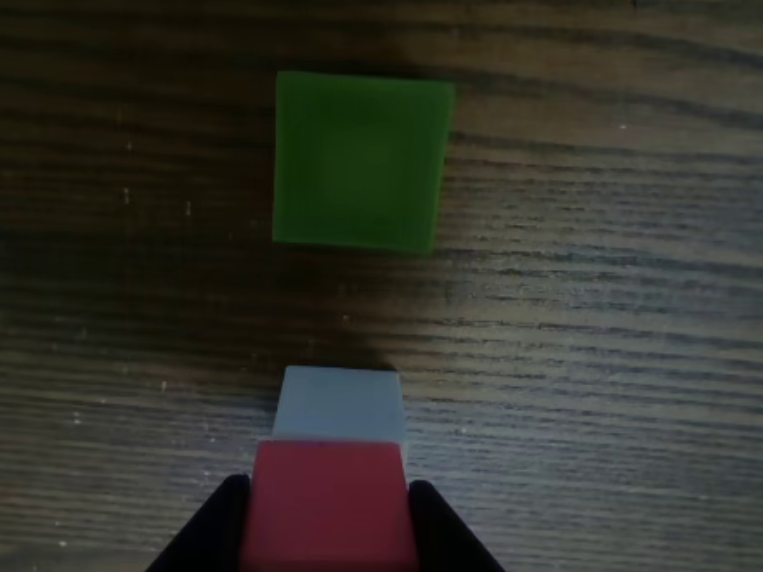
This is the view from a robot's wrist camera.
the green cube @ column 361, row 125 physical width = 2.5 cm.
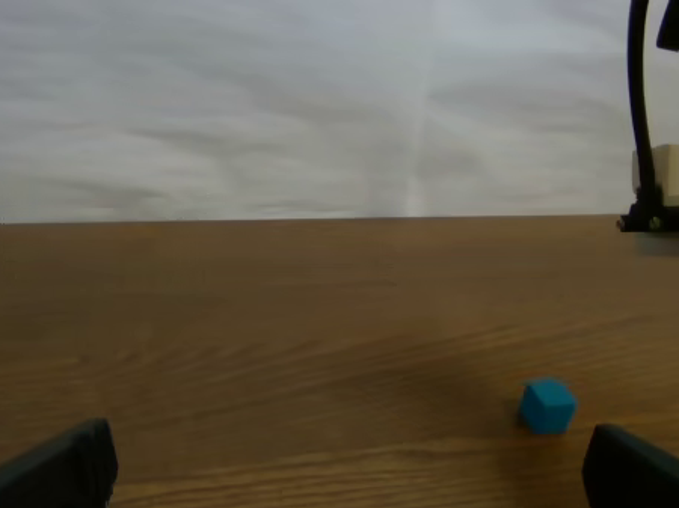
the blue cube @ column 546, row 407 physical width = 3.6 cm.
